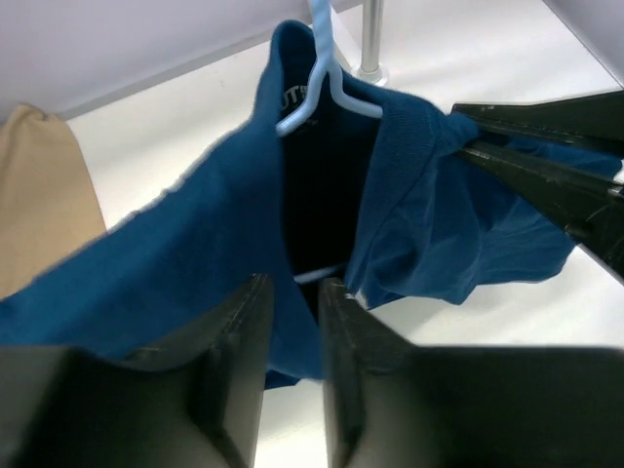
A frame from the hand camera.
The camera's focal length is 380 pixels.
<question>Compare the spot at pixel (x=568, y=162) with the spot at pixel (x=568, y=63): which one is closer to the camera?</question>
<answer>The spot at pixel (x=568, y=162), I think.</answer>
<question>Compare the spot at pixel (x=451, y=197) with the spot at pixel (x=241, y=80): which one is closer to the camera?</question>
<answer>The spot at pixel (x=451, y=197), I think.</answer>
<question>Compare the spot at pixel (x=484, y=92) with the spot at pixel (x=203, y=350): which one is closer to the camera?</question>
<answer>The spot at pixel (x=203, y=350), I think.</answer>
